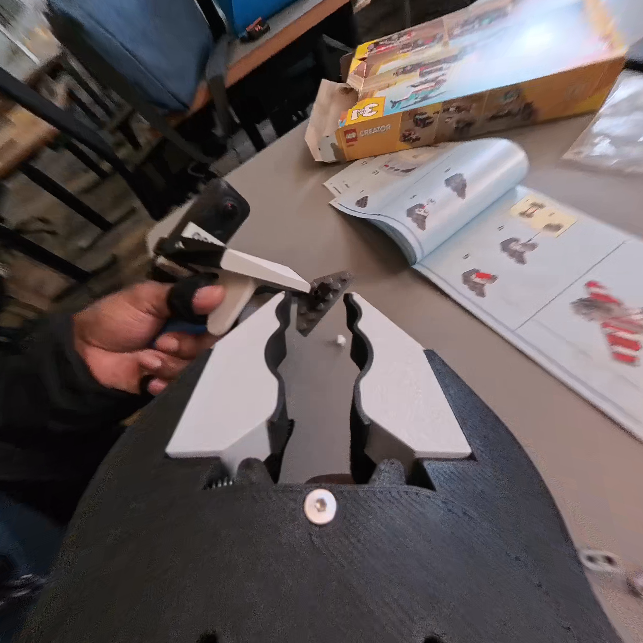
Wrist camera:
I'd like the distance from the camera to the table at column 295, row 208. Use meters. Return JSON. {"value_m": 0.360}
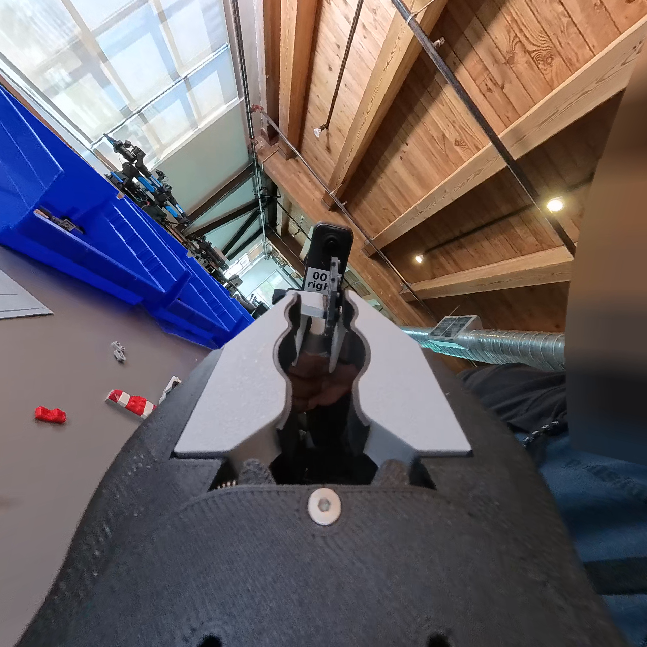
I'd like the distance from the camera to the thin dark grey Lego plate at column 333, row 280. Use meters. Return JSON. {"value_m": 0.152}
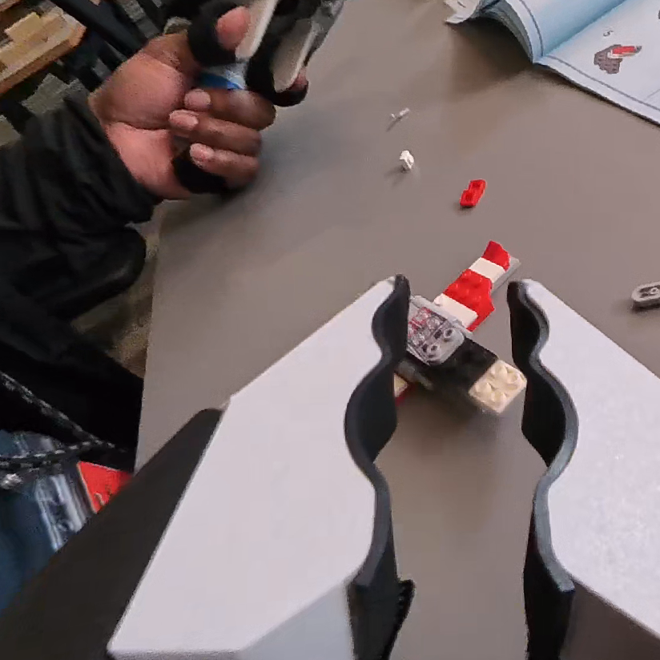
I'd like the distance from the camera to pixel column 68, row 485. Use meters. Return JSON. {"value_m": 0.337}
